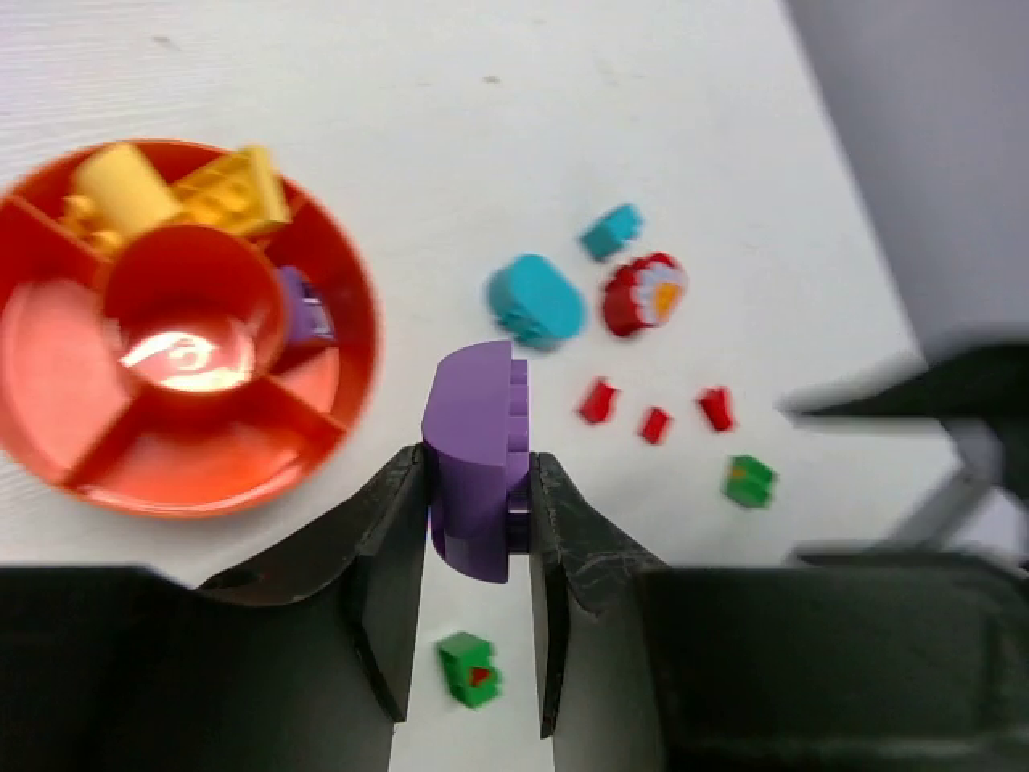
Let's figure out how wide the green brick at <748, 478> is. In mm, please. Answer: About 38 mm across.
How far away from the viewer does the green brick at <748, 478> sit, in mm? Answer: Somewhere near 485 mm.
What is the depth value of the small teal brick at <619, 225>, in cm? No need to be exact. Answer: Its depth is about 44 cm.
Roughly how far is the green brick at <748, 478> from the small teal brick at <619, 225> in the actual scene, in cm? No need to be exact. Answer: About 22 cm.
